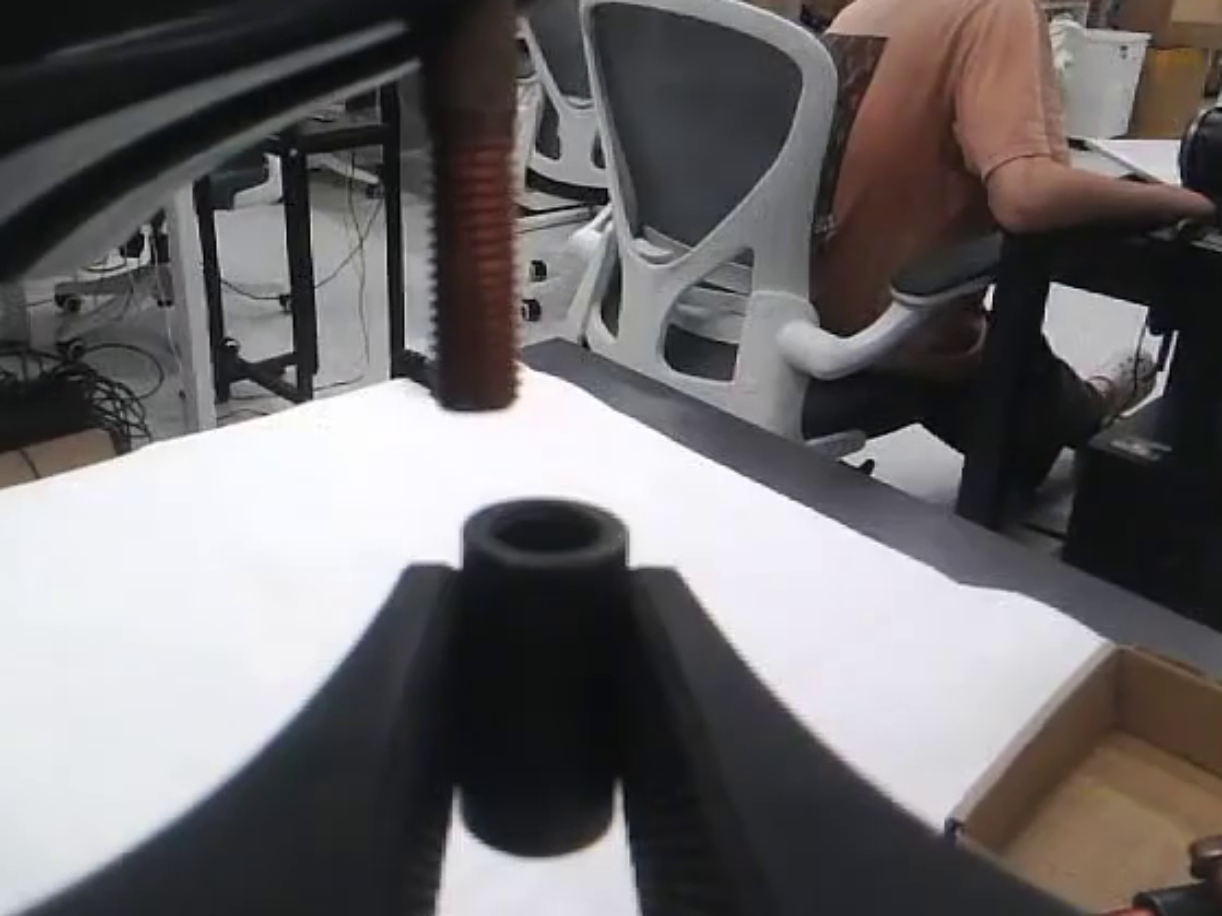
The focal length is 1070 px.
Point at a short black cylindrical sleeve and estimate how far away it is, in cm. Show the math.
Pixel: (543, 672)
Edges: (532, 856), (544, 502)
Size in pixels = sqrt((544 - 532)**2 + (856 - 502)**2) = 354 px
Actual size ~ 3.6 cm
Depth = focal length * actual size / size in pixels = 1070 * 3.6 / 354 = 10.9 cm
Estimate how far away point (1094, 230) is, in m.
1.265
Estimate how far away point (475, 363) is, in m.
0.106
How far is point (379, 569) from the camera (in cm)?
58.0
